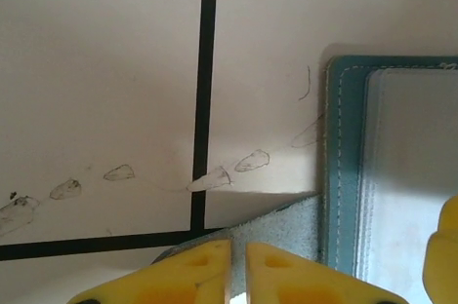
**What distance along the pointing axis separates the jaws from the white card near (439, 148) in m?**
roughly 0.037 m

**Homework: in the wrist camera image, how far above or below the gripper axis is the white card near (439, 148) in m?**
up 0.010 m

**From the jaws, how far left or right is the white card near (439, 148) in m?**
right 0.064 m

